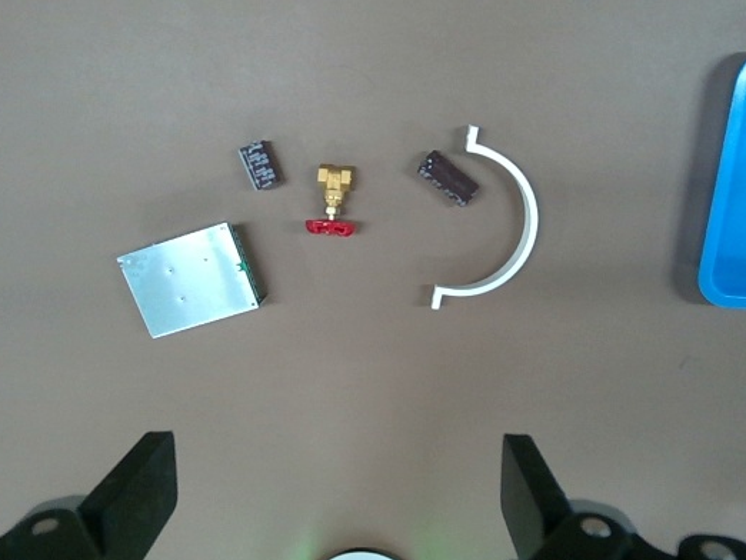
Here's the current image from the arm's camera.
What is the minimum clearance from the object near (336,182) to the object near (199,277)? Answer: 7.4cm
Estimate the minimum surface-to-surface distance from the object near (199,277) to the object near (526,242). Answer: 18.4cm
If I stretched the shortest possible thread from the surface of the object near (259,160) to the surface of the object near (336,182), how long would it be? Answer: 3.7cm
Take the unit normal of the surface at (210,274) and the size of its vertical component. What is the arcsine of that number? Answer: 90 degrees
